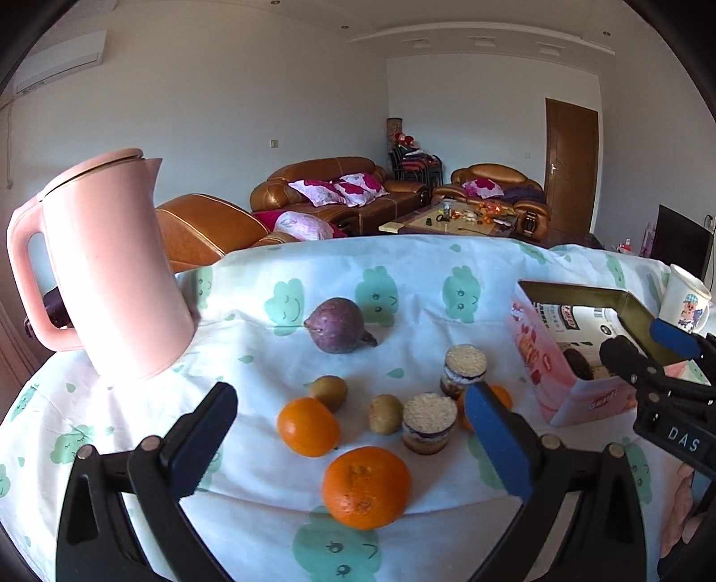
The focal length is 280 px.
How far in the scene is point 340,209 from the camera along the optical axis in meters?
2.085

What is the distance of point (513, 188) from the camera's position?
2.872 m

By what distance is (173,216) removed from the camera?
0.952 metres

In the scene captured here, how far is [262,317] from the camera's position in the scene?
0.283 m

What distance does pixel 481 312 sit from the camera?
0.275 m

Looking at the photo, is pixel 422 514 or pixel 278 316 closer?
pixel 422 514

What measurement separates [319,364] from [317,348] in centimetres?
2.0

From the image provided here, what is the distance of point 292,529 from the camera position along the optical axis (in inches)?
4.31

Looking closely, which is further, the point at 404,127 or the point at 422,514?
the point at 404,127

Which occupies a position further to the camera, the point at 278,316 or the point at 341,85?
the point at 341,85

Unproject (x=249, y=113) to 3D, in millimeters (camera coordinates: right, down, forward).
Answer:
(-948, -1814, 1992)

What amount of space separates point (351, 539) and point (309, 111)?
11.255 ft

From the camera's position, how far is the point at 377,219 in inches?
96.26

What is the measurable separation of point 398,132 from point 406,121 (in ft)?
1.108

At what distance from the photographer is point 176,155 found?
1.597m

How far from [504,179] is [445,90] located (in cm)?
173.9

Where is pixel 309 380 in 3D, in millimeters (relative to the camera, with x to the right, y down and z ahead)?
(-32, 61, 215)
